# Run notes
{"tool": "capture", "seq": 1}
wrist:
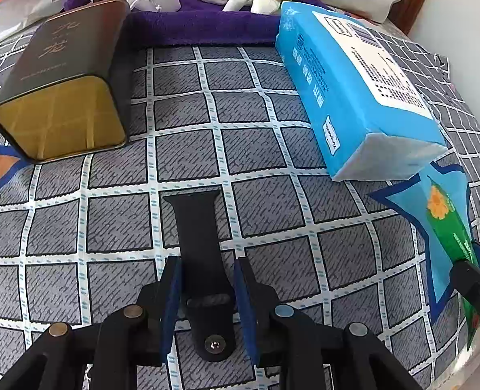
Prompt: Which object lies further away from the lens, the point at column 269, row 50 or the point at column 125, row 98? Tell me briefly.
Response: The point at column 269, row 50, it's more distant.

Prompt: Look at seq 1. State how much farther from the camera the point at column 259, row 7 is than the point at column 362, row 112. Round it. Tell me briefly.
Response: I'd say 8 centimetres.

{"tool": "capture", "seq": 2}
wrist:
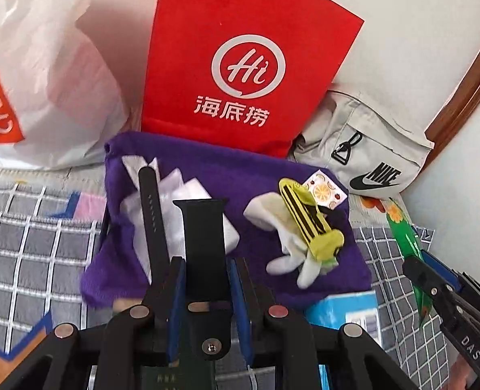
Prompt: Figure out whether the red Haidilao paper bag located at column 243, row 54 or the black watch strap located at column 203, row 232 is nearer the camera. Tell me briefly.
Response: I'd say the black watch strap.

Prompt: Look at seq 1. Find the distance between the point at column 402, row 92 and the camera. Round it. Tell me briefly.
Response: The depth is 13 centimetres.

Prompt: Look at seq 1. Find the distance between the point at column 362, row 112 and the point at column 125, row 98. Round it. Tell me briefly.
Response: Best guess: 14 centimetres.

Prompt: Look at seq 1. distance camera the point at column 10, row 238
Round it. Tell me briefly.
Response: It's 10 centimetres away.

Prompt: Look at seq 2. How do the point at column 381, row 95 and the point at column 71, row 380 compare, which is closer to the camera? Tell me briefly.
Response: The point at column 71, row 380, by the look of it.

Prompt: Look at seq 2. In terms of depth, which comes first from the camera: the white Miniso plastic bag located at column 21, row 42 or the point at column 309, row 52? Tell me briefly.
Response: Going with the white Miniso plastic bag located at column 21, row 42.

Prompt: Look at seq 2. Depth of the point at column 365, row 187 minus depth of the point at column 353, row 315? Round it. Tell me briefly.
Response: Estimated 20 centimetres.

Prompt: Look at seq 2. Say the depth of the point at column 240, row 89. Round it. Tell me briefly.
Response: Looks like 28 centimetres.

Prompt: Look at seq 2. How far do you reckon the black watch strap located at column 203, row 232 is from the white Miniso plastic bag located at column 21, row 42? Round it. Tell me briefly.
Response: Best guess: 20 centimetres.

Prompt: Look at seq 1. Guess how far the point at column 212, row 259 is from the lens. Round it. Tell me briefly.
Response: Roughly 12 centimetres.

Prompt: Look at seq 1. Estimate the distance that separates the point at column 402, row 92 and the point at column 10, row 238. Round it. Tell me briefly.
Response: Around 27 centimetres, point to point.

